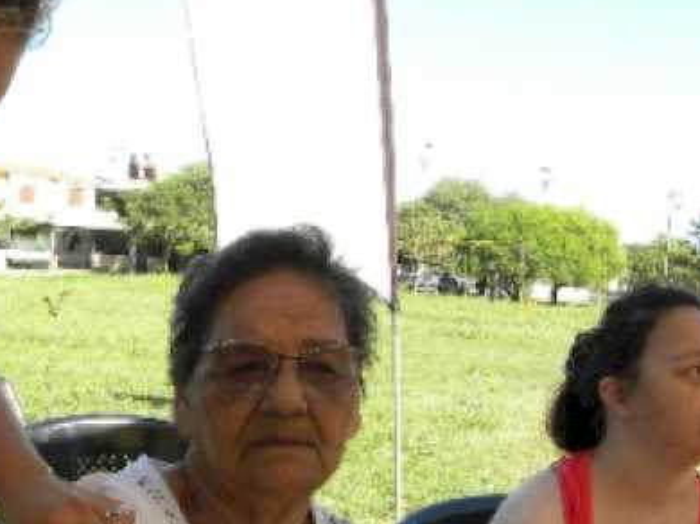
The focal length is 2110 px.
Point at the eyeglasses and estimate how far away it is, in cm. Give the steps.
Position in the image: (266, 365)
Endpoints: (207, 363), (358, 372)
Apparent size = √((358 − 207)² + (372 − 363)²) = 151 px
True size ≈ 14.5 cm
Depth = focal length × true size / apparent size = 2110 × 14.5 / 151 = 202.6 cm
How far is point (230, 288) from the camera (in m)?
2.05
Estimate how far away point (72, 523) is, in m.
1.77
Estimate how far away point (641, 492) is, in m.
2.46
